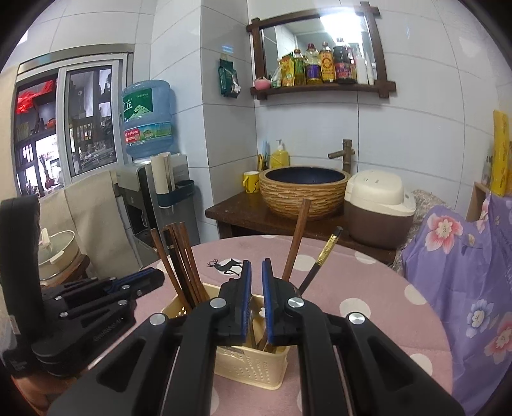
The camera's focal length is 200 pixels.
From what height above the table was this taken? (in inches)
It's 12.7 inches up.
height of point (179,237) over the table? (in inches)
It's 8.4 inches up.
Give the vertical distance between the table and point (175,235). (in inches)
It's 8.5 inches up.
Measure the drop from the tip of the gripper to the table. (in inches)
The drop is 9.3 inches.
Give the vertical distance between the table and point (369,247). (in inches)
Its height is 0.0 inches.
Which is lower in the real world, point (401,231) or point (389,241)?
It's point (389,241).
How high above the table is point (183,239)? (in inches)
Its height is 8.3 inches.
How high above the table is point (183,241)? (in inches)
It's 8.2 inches up.
